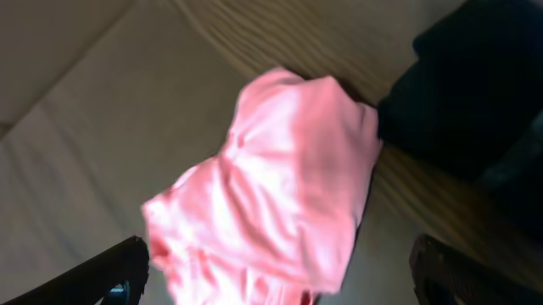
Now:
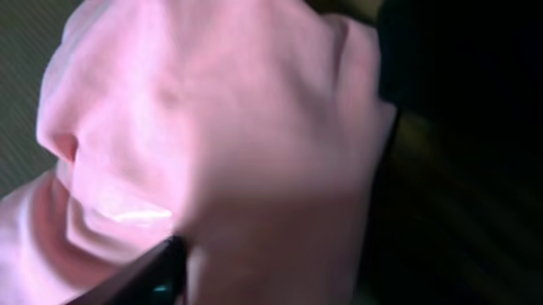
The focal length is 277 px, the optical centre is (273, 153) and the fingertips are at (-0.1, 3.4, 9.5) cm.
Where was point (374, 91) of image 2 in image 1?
[375, 135]
